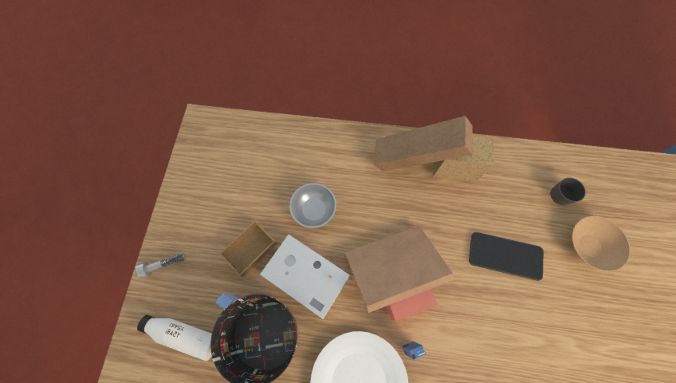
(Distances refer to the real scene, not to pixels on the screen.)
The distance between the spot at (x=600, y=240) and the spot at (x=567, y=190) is 0.120 m.
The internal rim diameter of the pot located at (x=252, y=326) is 0.139 m.
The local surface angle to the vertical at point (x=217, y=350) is 5°.
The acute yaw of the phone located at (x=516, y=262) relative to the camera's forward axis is 76°.
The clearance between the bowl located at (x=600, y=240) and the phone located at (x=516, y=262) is 0.053 m.
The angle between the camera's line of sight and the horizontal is 70°.
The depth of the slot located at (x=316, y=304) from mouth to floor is 0.021 m.
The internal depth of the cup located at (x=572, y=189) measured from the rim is 0.036 m.
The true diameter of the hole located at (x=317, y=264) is 0.015 m.
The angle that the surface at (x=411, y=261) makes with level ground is 30°.
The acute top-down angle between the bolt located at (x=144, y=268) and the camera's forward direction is 70°.
